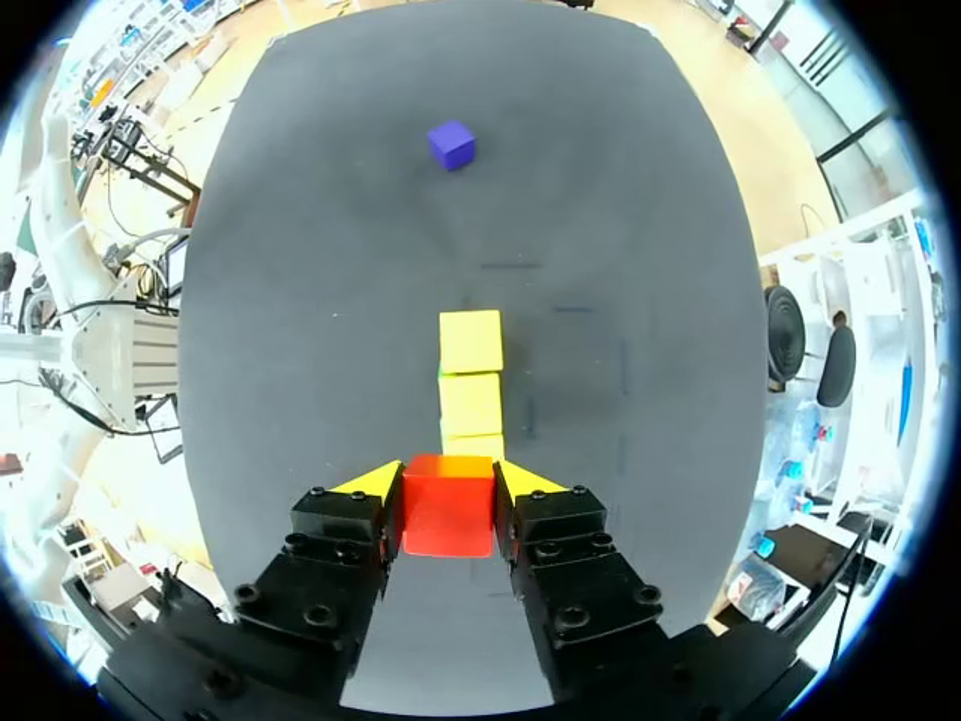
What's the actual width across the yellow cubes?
About 30 millimeters.
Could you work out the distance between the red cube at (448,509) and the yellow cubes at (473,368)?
About 77 millimeters.
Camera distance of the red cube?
About 92 millimeters.
